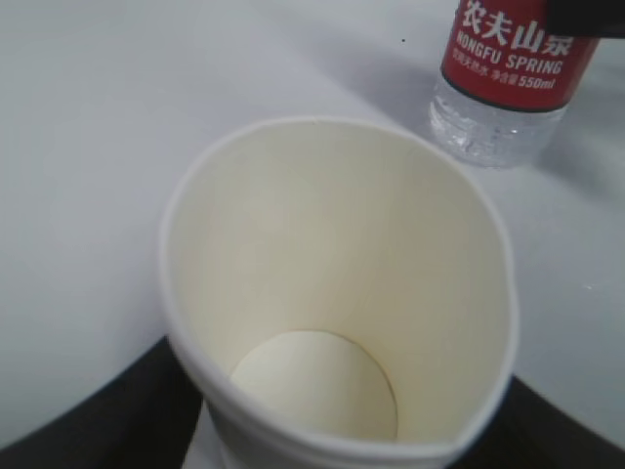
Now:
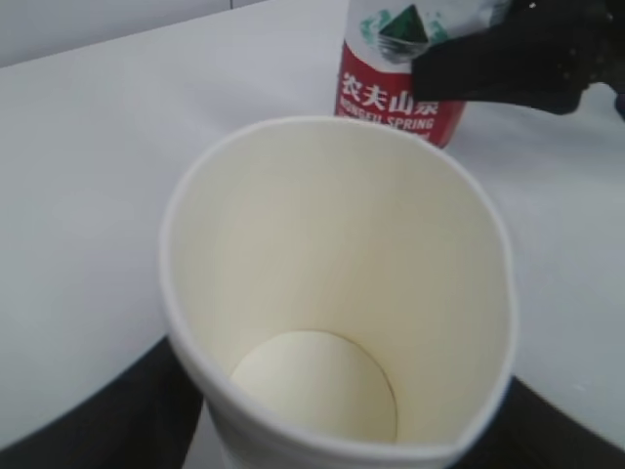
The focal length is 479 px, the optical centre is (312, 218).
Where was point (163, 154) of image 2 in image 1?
[210, 75]
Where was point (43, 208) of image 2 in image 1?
[85, 113]
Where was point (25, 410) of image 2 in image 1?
[52, 294]
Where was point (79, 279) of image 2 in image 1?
[117, 180]
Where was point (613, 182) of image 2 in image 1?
out of view
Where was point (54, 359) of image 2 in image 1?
[86, 249]
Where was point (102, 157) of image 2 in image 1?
[147, 73]
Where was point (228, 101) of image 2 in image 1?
[279, 32]
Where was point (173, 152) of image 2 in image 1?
[220, 74]
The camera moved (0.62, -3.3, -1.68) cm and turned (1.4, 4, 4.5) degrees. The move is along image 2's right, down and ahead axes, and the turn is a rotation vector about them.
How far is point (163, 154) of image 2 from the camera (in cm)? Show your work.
In image 1: (210, 75)
Lens distortion: small
Without the rotation = (210, 75) rotated by (-1.4, -4, -4.5) degrees = (165, 95)
Disparity in y = 95 - 154 = -59 px
Pixels from centre = 95 - 218 = -123 px
Depth = (focal length * move down - pixels from centre * move ahead) / disparity = (479 * (-3.3) - (-123) * (-1.68)) / (-59) = (-1580.7 - 206.64) / (-59) = -1787.34 / (-59) = 30.3 cm
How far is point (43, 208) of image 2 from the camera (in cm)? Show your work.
In image 1: (85, 113)
Lens distortion: small
Without the rotation = (85, 113) rotated by (-1.4, -4, -4.5) degrees = (36, 142)
Disparity in y = 142 - 208 = -66 px
Pixels from centre = 142 - 218 = -76 px
Depth = (focal length * move down - pixels from centre * move ahead) / disparity = (479 * (-3.3) - (-76) * (-1.68)) / (-66) = (-1580.7 - 127.68) / (-66) = -1708.38 / (-66) = 25.9 cm
